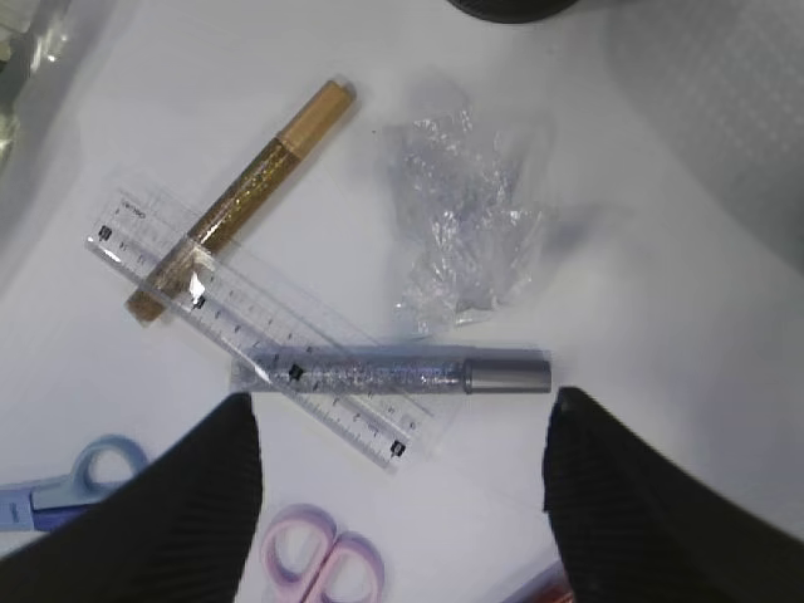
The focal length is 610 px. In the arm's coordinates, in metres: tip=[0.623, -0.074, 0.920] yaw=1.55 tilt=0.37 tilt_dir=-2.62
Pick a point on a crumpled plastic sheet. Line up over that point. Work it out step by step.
Crumpled plastic sheet: at (462, 220)
Going straight down, the gripper lands at: (456, 305)
Error right in the picture ≈ 0.002 m
Error up in the picture ≈ 0.034 m
Picture right, in the arm's axes = (cos(yaw), sin(yaw)) = (cos(1.55), sin(1.55)) = (0.021, 1.000)
Picture up, in the arm's axes = (-sin(yaw), cos(yaw)) = (-1.000, 0.021)
Move = error right · picture right + error up · picture up = 0.002 · (0.021, 1.000) + 0.034 · (-1.000, 0.021) = (-0.034, 0.003) m
Target = tip + move = (0.623, -0.074) + (-0.034, 0.003) = (0.589, -0.071) m
Length of the move = √((-0.034)² + 0.003²) = 0.034 m
Already lined up (within 0.02 m)? 0.034 ≥ 0.02, so no
